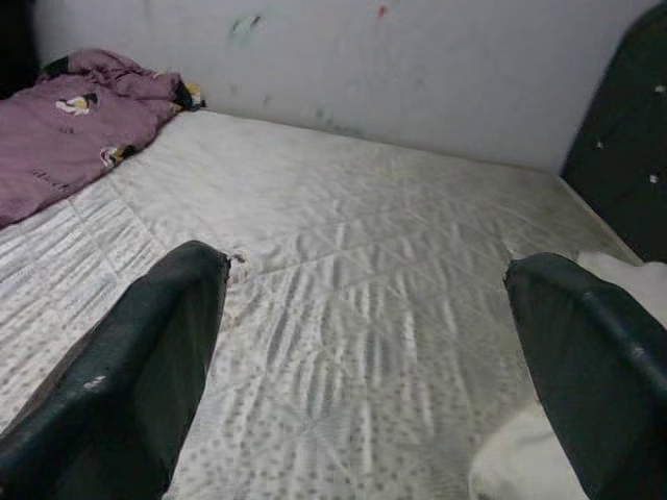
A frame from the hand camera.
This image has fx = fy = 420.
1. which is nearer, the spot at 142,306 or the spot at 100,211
spot at 142,306
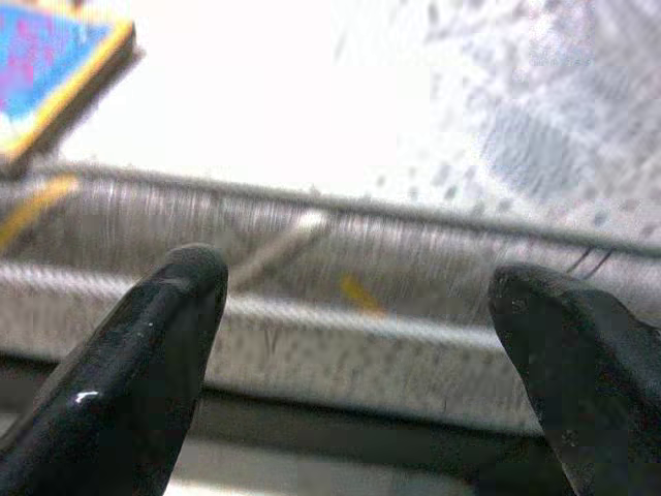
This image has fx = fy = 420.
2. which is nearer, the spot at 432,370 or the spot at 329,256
spot at 329,256
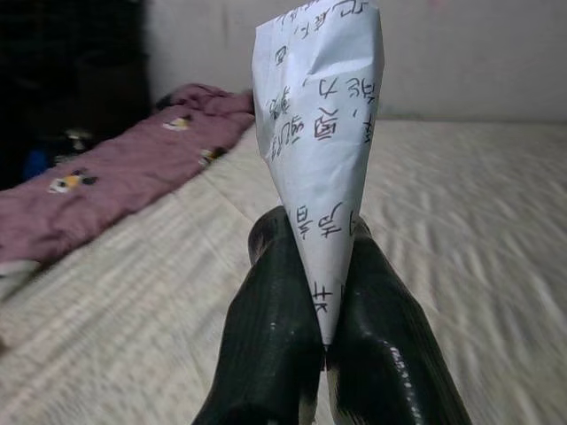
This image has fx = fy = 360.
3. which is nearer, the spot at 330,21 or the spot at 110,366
spot at 330,21
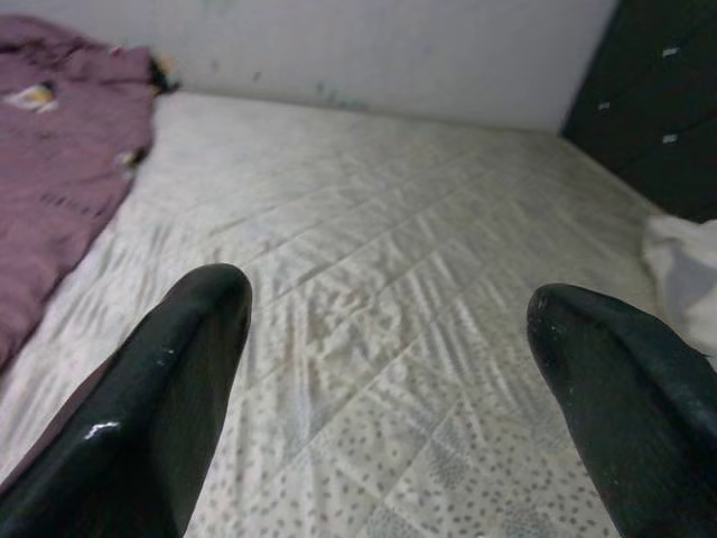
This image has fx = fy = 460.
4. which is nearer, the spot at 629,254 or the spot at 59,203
spot at 59,203
